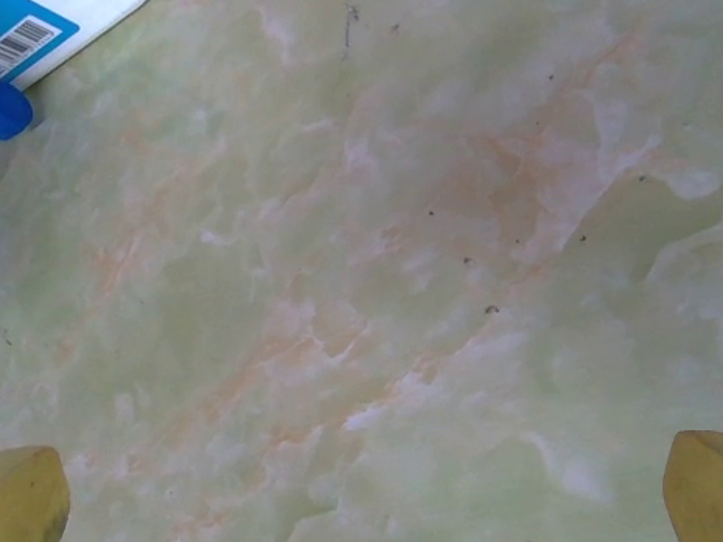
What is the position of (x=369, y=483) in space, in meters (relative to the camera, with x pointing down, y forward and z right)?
(0.073, 0.214, 0.003)

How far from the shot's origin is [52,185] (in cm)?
34.0

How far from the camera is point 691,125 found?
0.182m

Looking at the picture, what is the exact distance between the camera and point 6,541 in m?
0.081

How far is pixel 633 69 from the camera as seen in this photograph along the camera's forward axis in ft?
0.632

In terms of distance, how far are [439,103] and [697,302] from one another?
0.111 meters

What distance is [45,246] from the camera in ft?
1.092

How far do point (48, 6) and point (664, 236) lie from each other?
310 millimetres

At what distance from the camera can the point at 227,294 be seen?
261 mm

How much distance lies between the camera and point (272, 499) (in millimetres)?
232

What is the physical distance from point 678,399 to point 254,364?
0.152 meters

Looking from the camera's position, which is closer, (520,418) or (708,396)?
(708,396)

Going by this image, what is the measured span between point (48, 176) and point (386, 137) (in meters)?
0.220

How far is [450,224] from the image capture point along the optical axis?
0.216 meters

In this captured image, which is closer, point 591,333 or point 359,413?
point 591,333

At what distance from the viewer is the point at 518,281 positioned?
20.0 centimetres

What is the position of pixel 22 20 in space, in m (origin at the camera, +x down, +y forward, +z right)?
(-0.132, 0.307, -0.180)

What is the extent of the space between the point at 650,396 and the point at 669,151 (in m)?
0.074

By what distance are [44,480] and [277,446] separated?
150mm

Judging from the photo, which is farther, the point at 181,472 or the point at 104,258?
the point at 104,258

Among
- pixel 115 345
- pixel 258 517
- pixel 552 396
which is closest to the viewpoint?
pixel 552 396

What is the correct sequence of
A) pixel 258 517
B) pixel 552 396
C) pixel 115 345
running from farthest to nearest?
pixel 115 345 > pixel 258 517 > pixel 552 396

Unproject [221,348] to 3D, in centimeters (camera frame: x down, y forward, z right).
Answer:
(3.3, 25.7, -5.9)
